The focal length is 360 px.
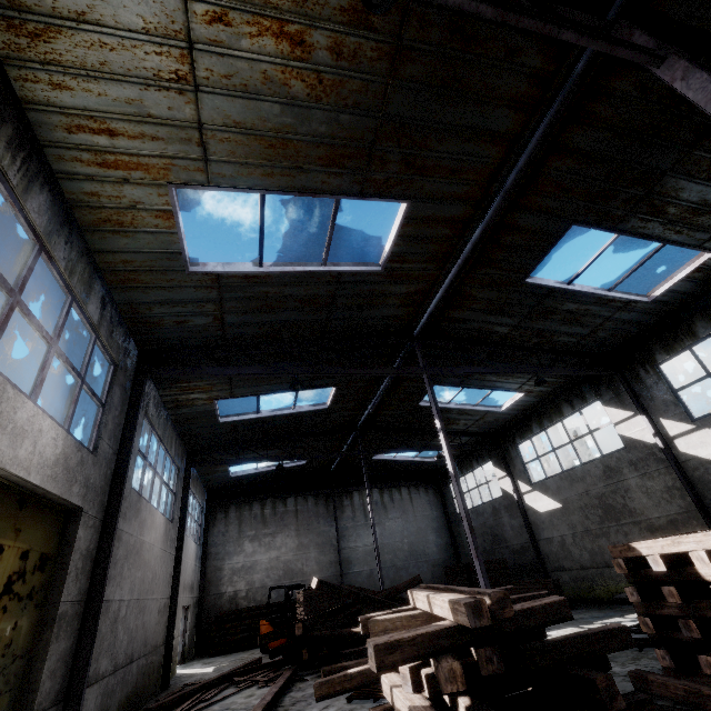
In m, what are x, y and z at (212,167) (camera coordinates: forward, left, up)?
(5.79, 2.33, 3.07)

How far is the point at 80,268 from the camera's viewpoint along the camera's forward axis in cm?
613

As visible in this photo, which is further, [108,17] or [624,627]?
[624,627]

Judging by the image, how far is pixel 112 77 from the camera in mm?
4562

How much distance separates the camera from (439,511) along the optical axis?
25.1 metres

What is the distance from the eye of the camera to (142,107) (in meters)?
4.90

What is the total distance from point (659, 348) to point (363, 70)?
505 inches

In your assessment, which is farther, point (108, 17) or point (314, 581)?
point (314, 581)

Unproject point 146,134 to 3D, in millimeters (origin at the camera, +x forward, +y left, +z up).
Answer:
(5191, 3058, 3220)

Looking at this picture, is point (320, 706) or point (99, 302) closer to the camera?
point (99, 302)

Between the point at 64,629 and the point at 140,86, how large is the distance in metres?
8.25

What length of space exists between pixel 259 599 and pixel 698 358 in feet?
75.1

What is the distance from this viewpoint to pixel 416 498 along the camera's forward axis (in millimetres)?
25203

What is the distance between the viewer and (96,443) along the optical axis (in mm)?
6922

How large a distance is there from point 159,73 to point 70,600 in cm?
813

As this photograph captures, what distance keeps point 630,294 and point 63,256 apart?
548 inches

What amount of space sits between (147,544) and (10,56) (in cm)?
1081

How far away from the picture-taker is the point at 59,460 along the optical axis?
5.52m

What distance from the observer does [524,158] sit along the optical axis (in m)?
6.97

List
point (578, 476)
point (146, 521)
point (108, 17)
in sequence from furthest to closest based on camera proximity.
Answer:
point (578, 476) → point (146, 521) → point (108, 17)

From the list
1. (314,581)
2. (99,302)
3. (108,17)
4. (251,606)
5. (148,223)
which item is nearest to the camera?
(108,17)

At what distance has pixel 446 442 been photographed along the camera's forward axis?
9.77 meters

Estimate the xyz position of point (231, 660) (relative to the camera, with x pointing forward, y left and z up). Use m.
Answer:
(14.89, 5.19, -12.77)
